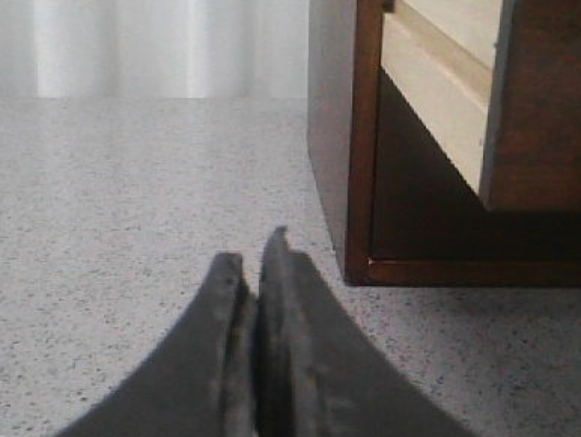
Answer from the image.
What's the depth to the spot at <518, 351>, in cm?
Its depth is about 33.7 cm.
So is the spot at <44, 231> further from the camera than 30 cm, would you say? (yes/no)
Yes
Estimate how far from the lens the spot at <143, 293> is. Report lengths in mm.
Roughly 377 mm from the viewpoint.
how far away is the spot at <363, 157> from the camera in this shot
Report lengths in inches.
That's 14.4 in.
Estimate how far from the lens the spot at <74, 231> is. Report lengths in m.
The camera is 0.447 m from the spot at <74, 231>.
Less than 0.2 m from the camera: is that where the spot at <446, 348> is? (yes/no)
No
